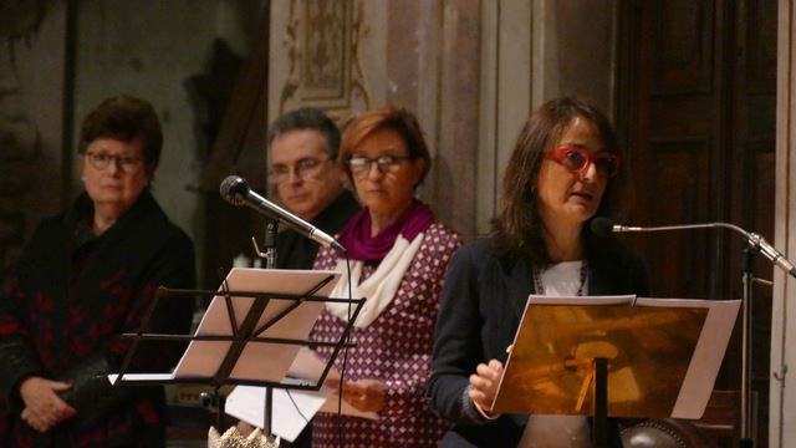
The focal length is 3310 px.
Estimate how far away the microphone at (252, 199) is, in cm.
846.1
